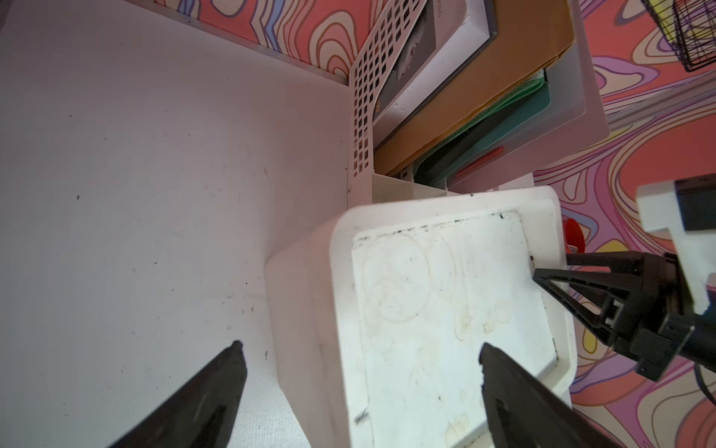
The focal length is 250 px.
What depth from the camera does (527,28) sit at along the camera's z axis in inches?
9.52

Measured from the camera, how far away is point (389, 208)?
0.166m

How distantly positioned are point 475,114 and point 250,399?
0.439 metres

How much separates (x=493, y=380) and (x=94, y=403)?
402mm

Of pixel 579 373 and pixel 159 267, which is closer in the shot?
pixel 159 267

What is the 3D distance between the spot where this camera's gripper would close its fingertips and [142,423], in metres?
0.064

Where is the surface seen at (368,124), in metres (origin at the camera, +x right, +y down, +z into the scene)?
(0.016, -0.152, 0.424)

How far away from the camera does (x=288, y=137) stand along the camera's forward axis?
43.5 cm

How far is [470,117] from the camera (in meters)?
0.290

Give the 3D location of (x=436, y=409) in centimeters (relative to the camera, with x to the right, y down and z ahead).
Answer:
(6.4, 14.4, 20.4)

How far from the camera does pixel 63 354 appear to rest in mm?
268

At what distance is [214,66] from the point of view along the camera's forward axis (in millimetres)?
403

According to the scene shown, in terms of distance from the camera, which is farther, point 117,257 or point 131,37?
point 131,37

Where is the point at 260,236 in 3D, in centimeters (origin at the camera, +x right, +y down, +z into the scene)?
(-14.9, 2.2, 38.2)

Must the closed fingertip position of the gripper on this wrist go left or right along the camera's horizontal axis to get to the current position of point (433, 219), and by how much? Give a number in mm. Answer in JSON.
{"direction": "right", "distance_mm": 55}

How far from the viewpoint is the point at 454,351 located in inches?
8.71

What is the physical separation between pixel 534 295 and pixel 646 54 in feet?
1.838

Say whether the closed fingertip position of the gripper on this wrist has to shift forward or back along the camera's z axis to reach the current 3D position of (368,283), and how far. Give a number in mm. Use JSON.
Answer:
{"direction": "forward", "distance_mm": 92}

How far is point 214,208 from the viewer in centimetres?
36.0

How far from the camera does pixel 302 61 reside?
496 millimetres

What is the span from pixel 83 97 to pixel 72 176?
10.0 centimetres

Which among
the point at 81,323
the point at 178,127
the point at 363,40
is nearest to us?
the point at 81,323

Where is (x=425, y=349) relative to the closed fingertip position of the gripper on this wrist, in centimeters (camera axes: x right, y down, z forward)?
(5.4, 4.8, 11.1)

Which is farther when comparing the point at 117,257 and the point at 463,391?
the point at 117,257

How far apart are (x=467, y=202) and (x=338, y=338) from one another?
0.469 feet

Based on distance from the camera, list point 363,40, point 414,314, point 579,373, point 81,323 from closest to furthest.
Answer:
point 414,314 < point 81,323 < point 363,40 < point 579,373

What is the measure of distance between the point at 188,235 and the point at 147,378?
16.2 cm
